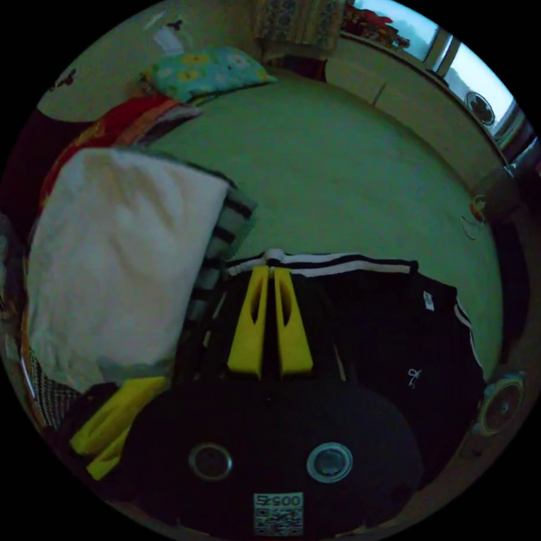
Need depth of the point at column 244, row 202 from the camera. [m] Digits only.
0.21

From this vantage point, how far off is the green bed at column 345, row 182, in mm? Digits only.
345

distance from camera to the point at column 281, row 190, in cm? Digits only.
32

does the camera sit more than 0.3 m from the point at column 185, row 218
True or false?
False

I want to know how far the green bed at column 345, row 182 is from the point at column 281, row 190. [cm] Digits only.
17

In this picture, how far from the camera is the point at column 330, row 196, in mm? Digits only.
326

